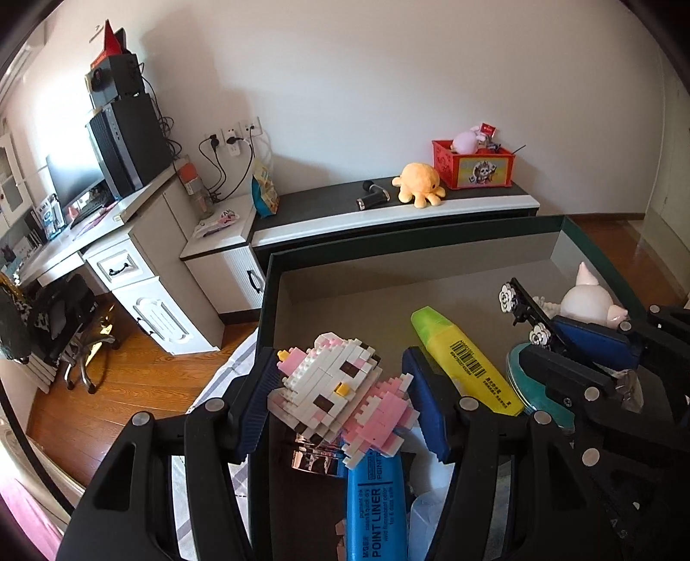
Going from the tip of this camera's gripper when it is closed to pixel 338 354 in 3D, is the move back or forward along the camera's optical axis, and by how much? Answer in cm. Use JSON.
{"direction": "back", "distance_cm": 3.8}

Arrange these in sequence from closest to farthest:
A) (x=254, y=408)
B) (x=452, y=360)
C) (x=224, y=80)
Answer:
(x=254, y=408) → (x=452, y=360) → (x=224, y=80)

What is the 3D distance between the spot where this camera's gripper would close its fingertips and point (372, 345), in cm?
6.2

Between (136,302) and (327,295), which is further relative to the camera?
(136,302)

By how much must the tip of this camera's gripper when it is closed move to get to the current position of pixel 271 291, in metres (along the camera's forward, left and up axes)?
(0.046, 0.046, 0.030)

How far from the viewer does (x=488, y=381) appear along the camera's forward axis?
123 mm

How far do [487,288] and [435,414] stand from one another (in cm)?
17.1

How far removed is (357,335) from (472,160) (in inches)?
40.16

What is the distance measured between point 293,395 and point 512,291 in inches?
4.69

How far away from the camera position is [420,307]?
0.670 ft

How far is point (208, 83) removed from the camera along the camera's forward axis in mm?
756

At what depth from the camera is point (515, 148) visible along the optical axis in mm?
1033

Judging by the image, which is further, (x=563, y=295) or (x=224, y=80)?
(x=224, y=80)

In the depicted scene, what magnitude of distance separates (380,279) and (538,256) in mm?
168

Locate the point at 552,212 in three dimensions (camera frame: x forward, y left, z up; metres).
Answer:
(1.312, -1.439, 0.478)

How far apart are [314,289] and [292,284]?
19mm

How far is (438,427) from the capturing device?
6.7 centimetres

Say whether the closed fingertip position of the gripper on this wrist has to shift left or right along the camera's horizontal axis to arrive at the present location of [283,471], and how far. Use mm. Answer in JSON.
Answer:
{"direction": "left", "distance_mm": 27}

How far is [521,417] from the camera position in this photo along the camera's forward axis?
6.4cm

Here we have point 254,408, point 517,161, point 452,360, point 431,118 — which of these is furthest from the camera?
point 517,161

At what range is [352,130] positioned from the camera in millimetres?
986

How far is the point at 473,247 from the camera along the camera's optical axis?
202mm

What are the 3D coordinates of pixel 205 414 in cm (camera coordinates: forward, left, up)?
(6.6, 4.0, -3.9)

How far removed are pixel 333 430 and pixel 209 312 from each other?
1.13 meters

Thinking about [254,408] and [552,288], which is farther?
[552,288]

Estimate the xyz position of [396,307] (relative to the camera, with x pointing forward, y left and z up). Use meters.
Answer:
(0.208, -0.045, -0.019)

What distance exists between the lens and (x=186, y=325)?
3.043ft
